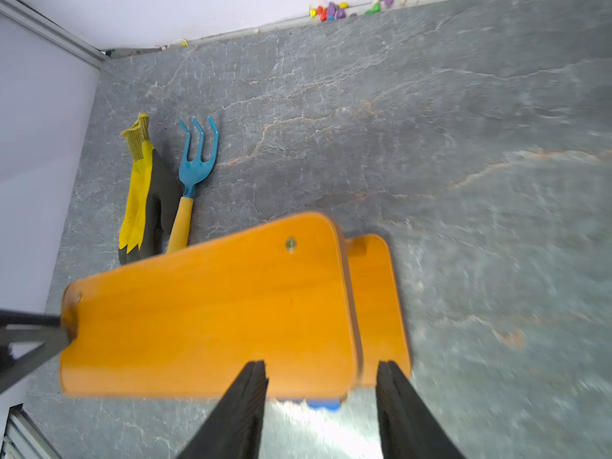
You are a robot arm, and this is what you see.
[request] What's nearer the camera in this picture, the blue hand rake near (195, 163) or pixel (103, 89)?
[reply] Looks like the blue hand rake near (195, 163).
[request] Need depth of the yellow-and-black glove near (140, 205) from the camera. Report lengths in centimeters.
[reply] 46.0 centimeters, roughly.
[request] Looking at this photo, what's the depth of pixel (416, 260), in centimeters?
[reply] Its depth is about 26.8 centimeters.
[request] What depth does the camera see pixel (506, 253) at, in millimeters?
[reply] About 234 millimeters from the camera.
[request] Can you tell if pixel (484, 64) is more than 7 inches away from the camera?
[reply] Yes.
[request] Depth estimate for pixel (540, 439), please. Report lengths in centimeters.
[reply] Somewhere near 21.2 centimeters.
